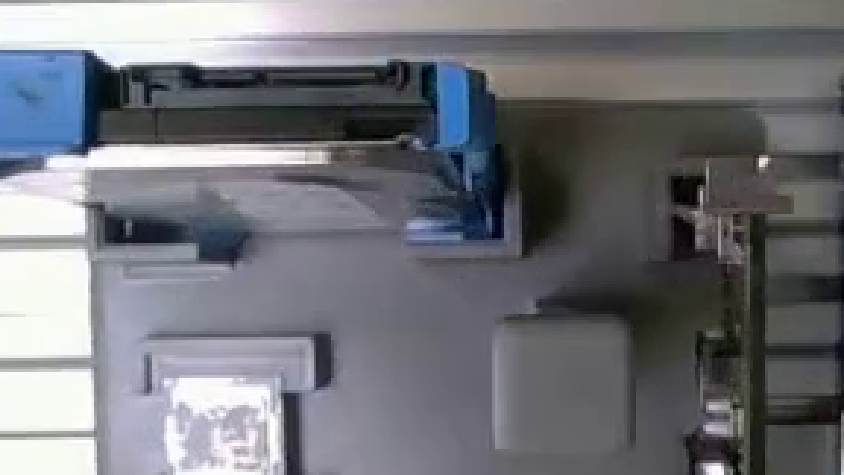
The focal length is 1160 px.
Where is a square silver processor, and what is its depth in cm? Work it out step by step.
Location: (227, 435)
Opposite edges: (165, 436), (285, 436)
Size in the image = 285 - 165 = 120 px
Actual size ≈ 3.7 cm
Depth = focal length · actual size / size in the image = 1160 · 3.7 / 120 = 35.8 cm
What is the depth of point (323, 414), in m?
0.368
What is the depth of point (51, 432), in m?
0.378
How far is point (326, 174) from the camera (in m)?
0.240
